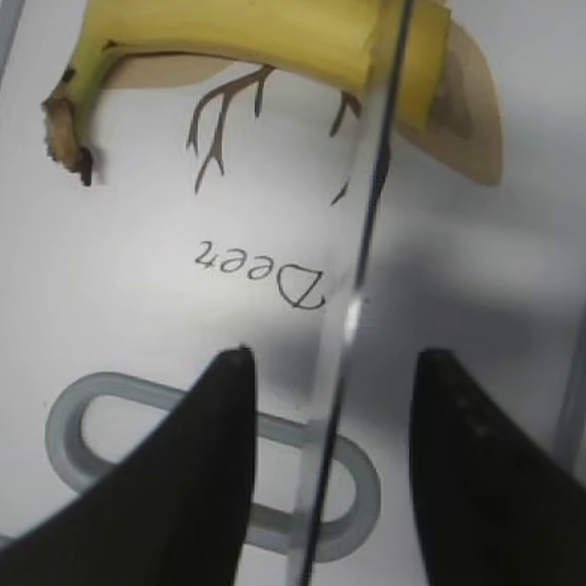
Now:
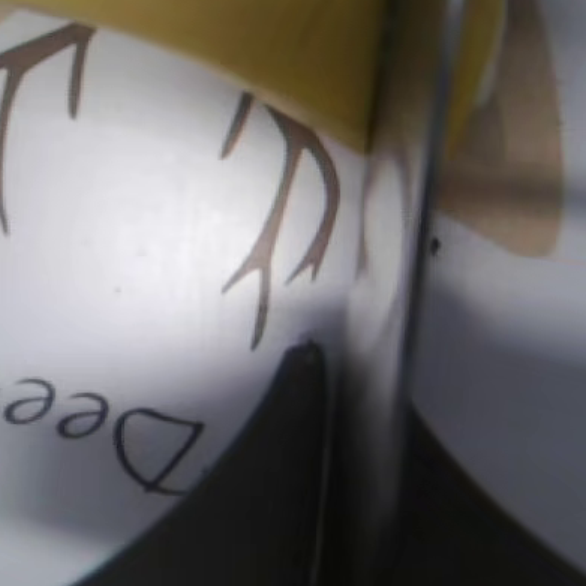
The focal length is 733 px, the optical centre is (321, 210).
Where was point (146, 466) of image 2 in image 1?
[292, 294]
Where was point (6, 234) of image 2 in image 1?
[223, 175]
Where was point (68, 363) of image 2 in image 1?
[252, 241]
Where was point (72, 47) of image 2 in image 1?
[256, 83]
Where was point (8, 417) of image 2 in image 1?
[221, 269]
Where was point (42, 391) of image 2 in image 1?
[240, 255]
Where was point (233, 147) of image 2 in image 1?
[337, 130]
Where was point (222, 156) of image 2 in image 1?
[331, 135]
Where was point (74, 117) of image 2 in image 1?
[258, 118]
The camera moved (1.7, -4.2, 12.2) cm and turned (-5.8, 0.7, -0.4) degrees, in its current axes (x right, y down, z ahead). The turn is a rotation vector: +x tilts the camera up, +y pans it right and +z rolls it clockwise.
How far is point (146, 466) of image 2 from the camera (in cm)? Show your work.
Match in image 1: (292, 294)
Lens distortion: small
Corrected for the turn = (292, 294) rotated by (5.8, -0.7, 0.4) degrees = (283, 219)
Parallax in y = 219 - 466 = -247 px
Pixels from centre = 219 - 210 = 9 px
Depth = (focal length * move down - pixels from centre * move ahead) / parallax = (733 * (-4.2) - 9 * 12.2) / (-247) = (-3078.6 - 109.8) / (-247) = -3188.4 / (-247) = 12.9 cm
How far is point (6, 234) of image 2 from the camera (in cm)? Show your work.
Match in image 1: (223, 175)
Lens distortion: small
Corrected for the turn = (223, 175) rotated by (5.8, -0.7, 0.4) degrees = (213, 99)
Parallax in x = 213 - 6 = 207 px
Pixels from centre = 213 - 321 = -108 px
Depth = (focal length * move right - pixels from centre * move ahead) / parallax = (733 * 1.7 - (-108) * 12.2) / 207 = (1246.1 - (-1317.6)) / 207 = 2563.7 / 207 = 12.4 cm
